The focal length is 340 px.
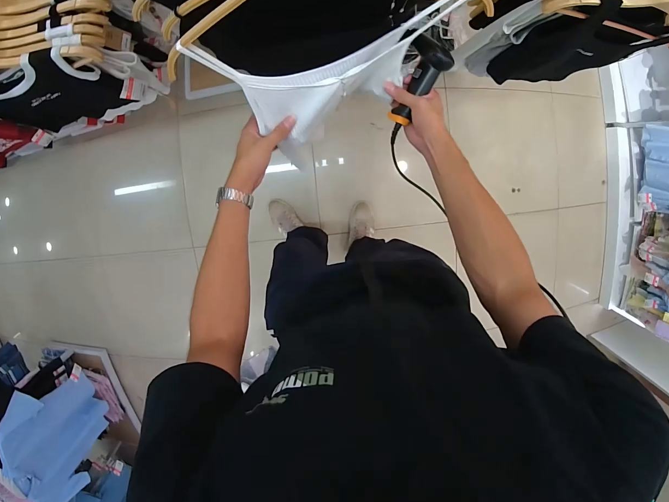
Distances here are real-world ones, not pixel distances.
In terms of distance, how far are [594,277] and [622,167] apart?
0.609 m

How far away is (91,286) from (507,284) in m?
1.997

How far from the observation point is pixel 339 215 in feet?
4.501

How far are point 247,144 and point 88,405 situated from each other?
1.526m

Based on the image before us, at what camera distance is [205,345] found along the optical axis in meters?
0.398

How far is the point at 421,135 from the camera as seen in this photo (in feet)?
1.534

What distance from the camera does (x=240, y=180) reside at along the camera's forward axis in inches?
18.52

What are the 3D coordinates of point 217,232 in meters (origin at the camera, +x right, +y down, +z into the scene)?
(-0.165, -0.024, 0.455)

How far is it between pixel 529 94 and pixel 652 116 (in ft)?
2.540

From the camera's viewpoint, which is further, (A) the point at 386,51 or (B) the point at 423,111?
(B) the point at 423,111

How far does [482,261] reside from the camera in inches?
15.83

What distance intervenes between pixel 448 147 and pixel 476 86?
1.016 meters

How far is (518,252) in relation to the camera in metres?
0.387

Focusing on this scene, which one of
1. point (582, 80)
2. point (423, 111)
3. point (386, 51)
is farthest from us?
point (582, 80)

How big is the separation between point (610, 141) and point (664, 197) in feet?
1.398

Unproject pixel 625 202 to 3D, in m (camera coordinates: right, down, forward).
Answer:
(1.445, -0.206, 1.187)

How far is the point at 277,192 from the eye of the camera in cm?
125.3

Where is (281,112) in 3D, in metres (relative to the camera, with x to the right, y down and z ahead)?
(-0.081, -0.202, 0.461)

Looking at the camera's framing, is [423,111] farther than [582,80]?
No

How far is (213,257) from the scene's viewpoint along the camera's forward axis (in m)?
0.444

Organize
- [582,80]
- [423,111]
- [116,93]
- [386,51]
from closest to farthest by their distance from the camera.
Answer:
[386,51], [423,111], [116,93], [582,80]

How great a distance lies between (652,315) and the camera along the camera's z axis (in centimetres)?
100.4

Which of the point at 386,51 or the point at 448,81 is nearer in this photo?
the point at 386,51
